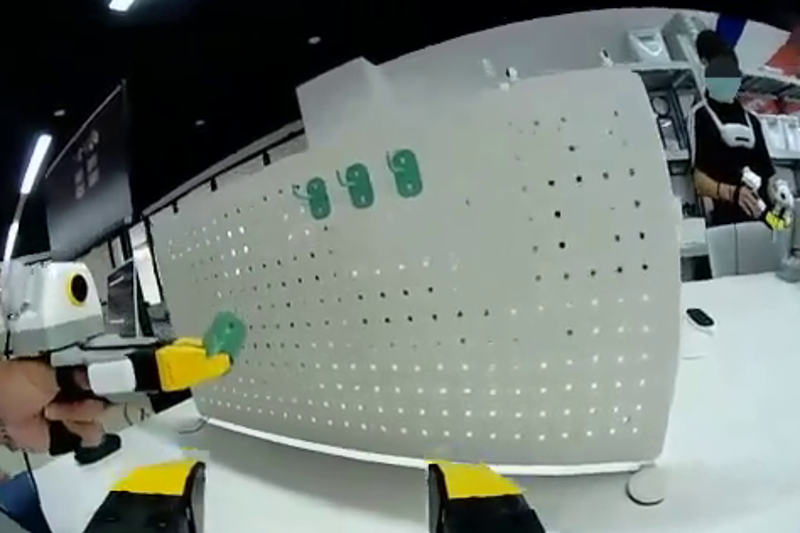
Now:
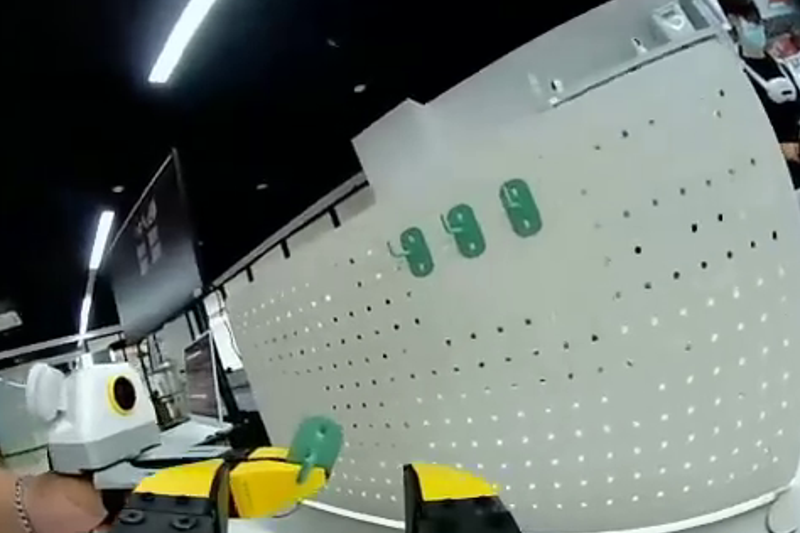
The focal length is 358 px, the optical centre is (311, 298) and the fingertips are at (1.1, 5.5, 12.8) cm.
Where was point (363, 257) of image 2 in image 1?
[275, 197]
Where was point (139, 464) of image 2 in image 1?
[86, 349]
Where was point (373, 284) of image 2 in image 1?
[280, 221]
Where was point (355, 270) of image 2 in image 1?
[267, 208]
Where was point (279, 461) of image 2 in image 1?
[194, 346]
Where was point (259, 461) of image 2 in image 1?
[179, 346]
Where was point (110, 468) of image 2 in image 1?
[64, 349]
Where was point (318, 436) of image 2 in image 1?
[226, 331]
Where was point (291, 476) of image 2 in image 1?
[201, 356]
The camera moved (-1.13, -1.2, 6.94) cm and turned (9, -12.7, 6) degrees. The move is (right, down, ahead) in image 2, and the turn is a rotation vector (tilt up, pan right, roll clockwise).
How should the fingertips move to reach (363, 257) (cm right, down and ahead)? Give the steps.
Same point in image 1: (275, 197)
Lens distortion: too large to triangulate
Depth ≈ 35.5 cm
Right of the camera = (x - centre x) · depth / focal length = (363 - 311) · 35.5 / 358 = 5.2 cm
Down from the camera = (y - centre y) · depth / focal length = (257 - 298) · 35.5 / 358 = -4.1 cm
From the fingertips = (right, down, depth) - fingertips = (5.2, -4.1, 35.5) - (1.1, 5.5, 12.8) = (4.1, -9.6, 22.7) cm
If I closed now, would that point be between the fingertips? no
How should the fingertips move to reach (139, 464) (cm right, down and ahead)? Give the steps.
Same point in image 1: (86, 349)
Lens distortion: too large to triangulate
Depth ≈ 19.4 cm
Right of the camera ≈ -11.1 cm
Down from the camera ≈ 10.8 cm
From the fingertips = (right, down, depth) - fingertips = (-11.1, 10.8, 19.4) - (1.1, 5.5, 12.8) = (-12.2, 5.3, 6.6) cm
If I closed now, would that point be between the fingertips? no
